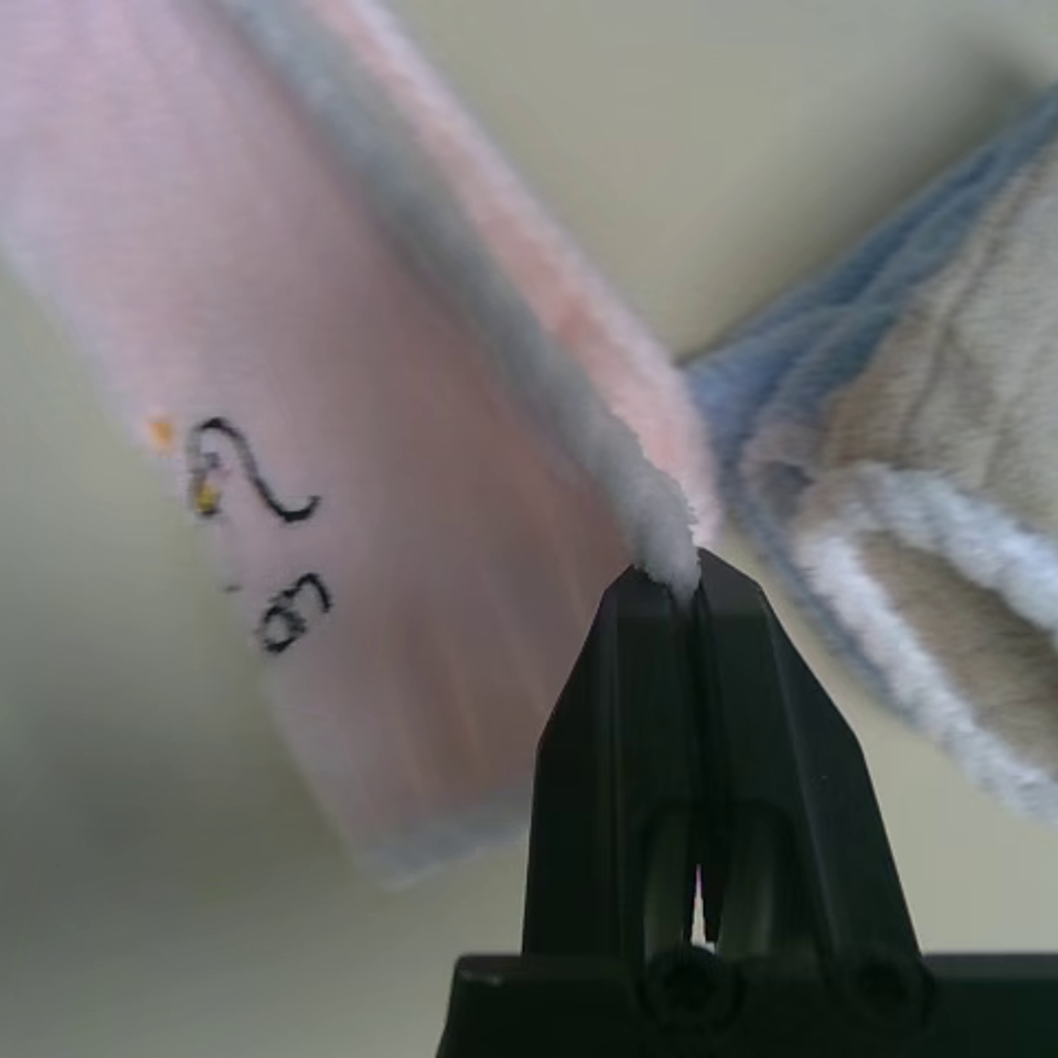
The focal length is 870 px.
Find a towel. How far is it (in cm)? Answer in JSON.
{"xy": [424, 435], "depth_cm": 17.7}
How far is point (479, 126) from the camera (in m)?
0.213
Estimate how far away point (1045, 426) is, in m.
0.145
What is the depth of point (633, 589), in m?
0.110
